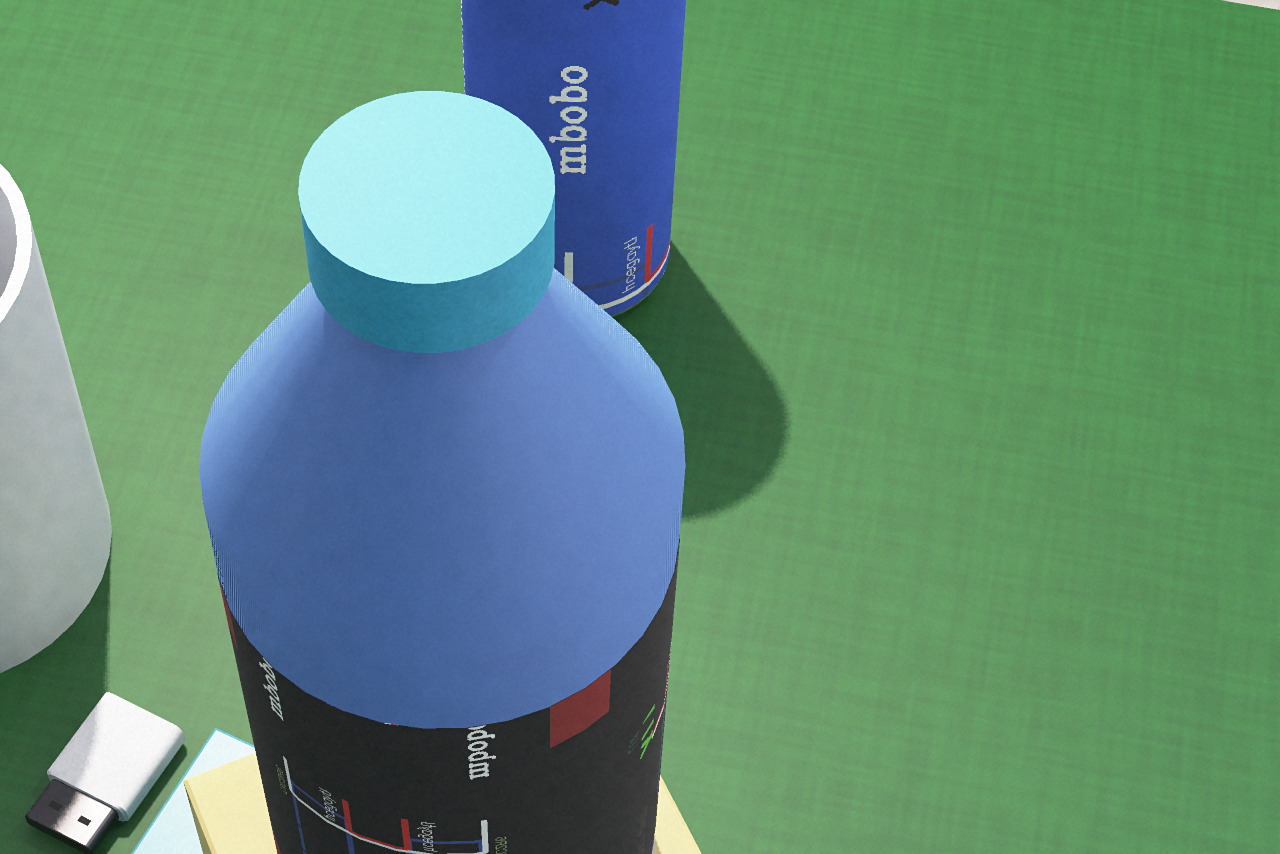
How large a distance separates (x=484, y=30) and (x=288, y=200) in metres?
0.121

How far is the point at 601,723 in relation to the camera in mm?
332

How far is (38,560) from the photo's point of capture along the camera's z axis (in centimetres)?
53.4

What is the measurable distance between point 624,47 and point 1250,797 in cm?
22.5

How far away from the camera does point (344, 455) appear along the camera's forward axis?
11.47 inches

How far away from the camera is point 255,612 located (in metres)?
0.311

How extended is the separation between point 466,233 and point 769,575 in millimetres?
314

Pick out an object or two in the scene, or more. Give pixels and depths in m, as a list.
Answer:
- bottle (446, 511): 0.292 m

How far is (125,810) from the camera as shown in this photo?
0.527 meters

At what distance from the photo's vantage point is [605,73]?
0.541 m

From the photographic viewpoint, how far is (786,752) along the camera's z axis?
0.548 meters

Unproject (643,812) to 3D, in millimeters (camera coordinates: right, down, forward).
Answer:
(1, 62, 378)

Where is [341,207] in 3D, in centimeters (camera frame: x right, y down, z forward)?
(-3.5, -2.5, 27.3)

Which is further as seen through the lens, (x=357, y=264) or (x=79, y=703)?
(x=79, y=703)

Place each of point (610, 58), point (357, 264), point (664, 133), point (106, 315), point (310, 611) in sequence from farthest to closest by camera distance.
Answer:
point (106, 315) → point (664, 133) → point (610, 58) → point (310, 611) → point (357, 264)

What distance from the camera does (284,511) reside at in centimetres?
30.0

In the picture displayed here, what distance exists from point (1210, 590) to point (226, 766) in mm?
262

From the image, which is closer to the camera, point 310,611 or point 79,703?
point 310,611
